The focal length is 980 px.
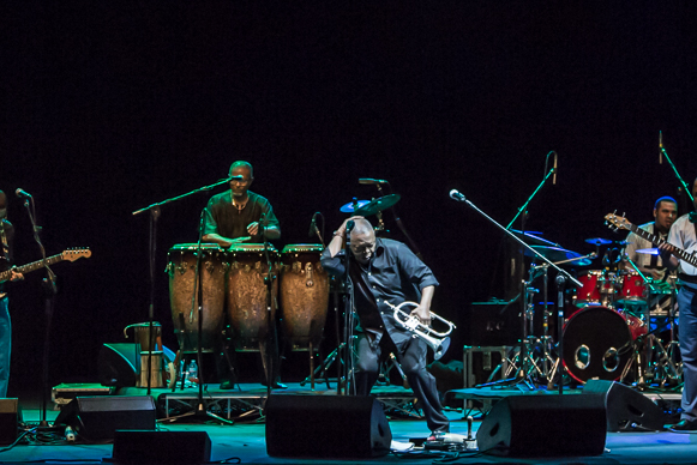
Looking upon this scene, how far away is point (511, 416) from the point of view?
19.2ft

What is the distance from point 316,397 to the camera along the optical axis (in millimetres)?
6038

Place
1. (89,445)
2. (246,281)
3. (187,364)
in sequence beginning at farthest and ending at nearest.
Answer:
(187,364)
(246,281)
(89,445)

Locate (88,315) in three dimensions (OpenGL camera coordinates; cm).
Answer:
(-306, -99, -1198)

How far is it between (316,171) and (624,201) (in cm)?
377

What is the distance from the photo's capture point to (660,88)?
38.3ft

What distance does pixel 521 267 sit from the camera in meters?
10.7

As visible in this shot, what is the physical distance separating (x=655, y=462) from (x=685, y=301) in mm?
3276

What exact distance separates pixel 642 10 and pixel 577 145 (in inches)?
71.0

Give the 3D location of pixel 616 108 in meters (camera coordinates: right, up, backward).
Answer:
(3.24, 1.51, -11.73)

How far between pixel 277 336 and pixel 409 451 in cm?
386

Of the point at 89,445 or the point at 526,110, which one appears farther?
the point at 526,110

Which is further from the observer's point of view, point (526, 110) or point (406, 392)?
point (526, 110)

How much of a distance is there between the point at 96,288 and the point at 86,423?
502 cm

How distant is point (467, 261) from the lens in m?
12.0

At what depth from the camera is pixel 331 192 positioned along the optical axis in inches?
469

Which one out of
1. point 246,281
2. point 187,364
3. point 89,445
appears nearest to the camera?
point 89,445

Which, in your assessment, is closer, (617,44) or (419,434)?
(419,434)

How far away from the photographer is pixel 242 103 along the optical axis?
11883 mm

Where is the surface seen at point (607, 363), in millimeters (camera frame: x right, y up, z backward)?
(2576, -1308, -9599)

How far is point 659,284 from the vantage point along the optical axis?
10.1 metres

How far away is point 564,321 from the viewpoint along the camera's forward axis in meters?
10.0

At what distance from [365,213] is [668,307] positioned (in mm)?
3852
